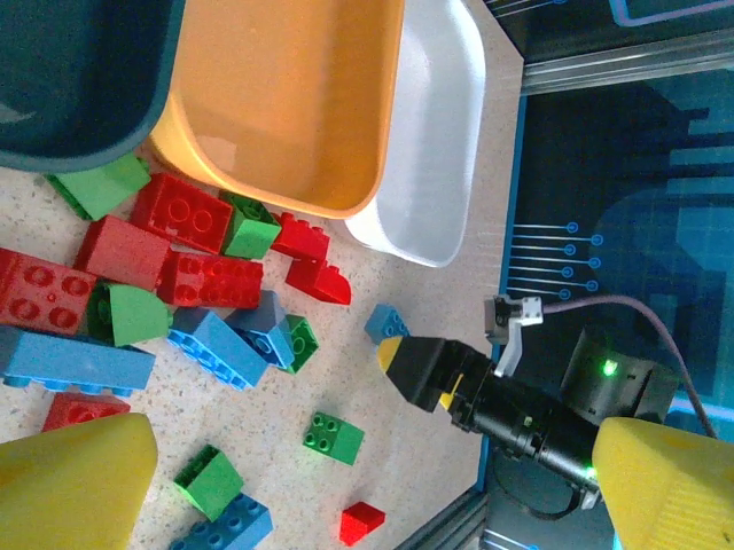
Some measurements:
<question>how much sideways and how much vertical for the gripper to target the orange tray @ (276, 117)
(in cm) Roughly is fine. Digits only. Positive means right and down.</question>
<answer>[-7, -3]</answer>
<question>What's the remaining forward stroke to the green brick @ (210, 481)? (in cm) Roughly is fine. Digits only.</question>
<answer>13</answer>
<question>How far forward must the end effector still travel before its fingertips draw level with the orange tray? (in cm) Roughly is fine. Digits only.</question>
<answer>27</answer>
<question>Sideways move to line up with the green brick @ (210, 481), please. (in cm) Roughly is fine. Digits only. Use signs: + is right.</question>
<answer>-11</answer>
<question>How far in front of the tool tip does the blue brick @ (57, 361) sit along the gripper's pointing direction, ignoring sideways offset? (in cm) Roughly is fine. Digits only.</question>
<answer>9</answer>
